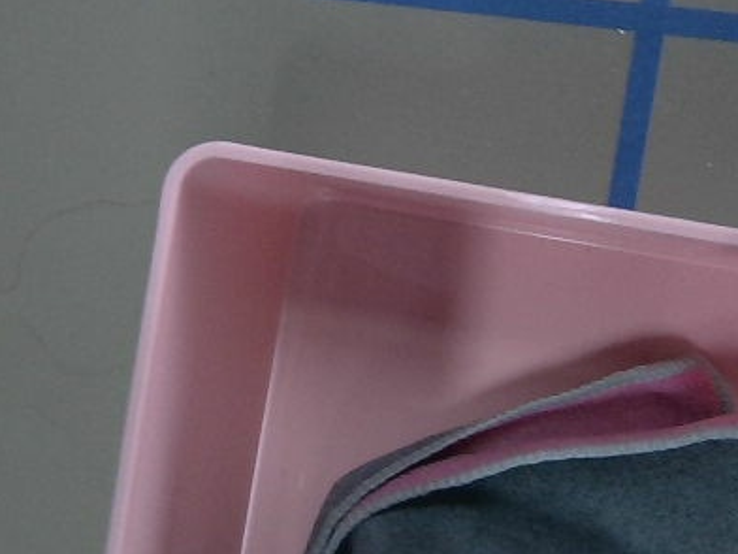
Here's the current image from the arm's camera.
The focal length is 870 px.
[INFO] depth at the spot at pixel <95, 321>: 35.6 centimetres
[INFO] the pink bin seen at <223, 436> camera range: 30.4 centimetres
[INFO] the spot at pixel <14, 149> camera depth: 35.7 centimetres
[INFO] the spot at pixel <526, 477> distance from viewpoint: 31.8 centimetres
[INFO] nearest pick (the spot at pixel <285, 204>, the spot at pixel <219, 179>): the spot at pixel <219, 179>
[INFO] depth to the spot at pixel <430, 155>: 32.6 centimetres
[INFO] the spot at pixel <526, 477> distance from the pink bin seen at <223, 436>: 11.0 centimetres
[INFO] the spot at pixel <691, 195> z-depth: 31.0 centimetres
